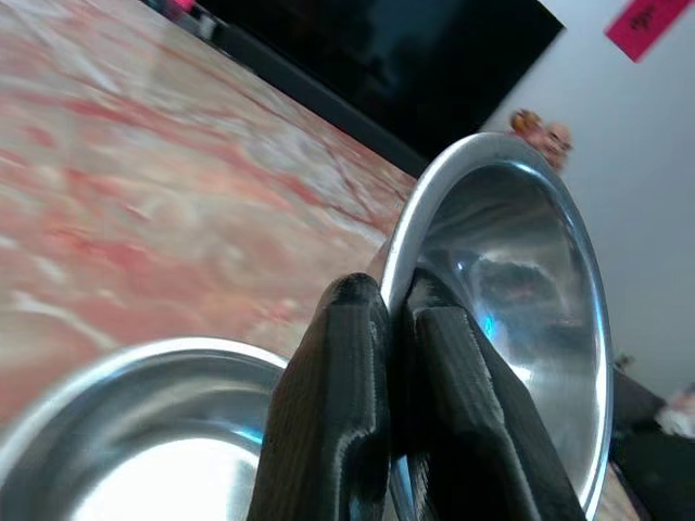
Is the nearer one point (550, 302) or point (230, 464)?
point (550, 302)

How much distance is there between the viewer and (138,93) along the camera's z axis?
18.47 inches

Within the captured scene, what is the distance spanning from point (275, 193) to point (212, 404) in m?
0.31

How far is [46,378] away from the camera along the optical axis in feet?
0.67

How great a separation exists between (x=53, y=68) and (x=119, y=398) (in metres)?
0.38

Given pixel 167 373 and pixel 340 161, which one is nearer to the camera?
pixel 167 373

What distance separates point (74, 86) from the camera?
0.41m

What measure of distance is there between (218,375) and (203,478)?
1.83 inches

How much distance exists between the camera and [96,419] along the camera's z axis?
0.554 ft

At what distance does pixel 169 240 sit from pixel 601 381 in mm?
288

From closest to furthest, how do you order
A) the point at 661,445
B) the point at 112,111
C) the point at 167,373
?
1. the point at 167,373
2. the point at 112,111
3. the point at 661,445

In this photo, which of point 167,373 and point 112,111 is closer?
point 167,373

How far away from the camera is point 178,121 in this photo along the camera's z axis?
0.47 metres

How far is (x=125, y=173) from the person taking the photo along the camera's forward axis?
0.35 m

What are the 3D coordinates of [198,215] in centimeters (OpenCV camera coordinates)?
(-12.9, -3.8, 37.0)

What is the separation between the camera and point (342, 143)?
2.578ft

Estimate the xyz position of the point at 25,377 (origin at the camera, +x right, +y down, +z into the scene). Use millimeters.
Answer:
(-150, 54, 200)

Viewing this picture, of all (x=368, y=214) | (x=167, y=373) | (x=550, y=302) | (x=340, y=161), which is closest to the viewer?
(x=550, y=302)

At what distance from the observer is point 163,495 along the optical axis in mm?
188

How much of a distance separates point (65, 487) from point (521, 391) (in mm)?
172

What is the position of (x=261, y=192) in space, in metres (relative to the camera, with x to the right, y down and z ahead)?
(-0.095, -0.072, 0.464)

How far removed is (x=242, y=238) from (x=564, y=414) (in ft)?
0.95

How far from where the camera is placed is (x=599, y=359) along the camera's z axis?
0.17 m
